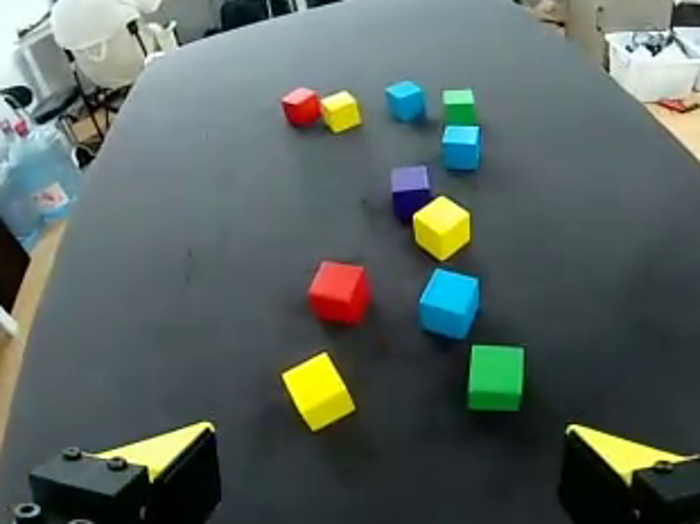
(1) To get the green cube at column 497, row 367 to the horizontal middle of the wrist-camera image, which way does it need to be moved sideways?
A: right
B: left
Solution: B
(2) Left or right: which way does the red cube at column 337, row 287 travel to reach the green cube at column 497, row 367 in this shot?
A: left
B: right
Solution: B
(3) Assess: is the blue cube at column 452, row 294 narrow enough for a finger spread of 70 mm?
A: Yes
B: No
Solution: A
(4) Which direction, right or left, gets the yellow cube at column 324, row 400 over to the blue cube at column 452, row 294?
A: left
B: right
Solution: B
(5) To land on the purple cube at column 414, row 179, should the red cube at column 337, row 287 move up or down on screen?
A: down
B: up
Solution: B
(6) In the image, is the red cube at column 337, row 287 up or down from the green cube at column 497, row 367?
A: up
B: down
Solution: A
